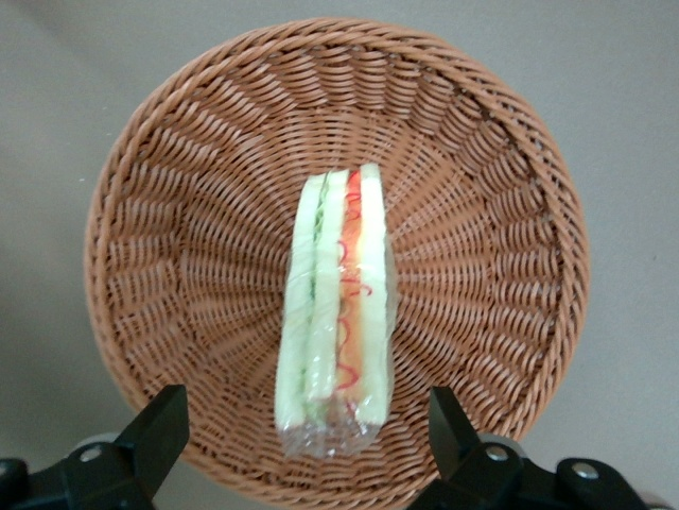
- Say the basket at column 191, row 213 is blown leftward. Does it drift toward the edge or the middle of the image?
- the edge
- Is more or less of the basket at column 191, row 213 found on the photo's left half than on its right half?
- more
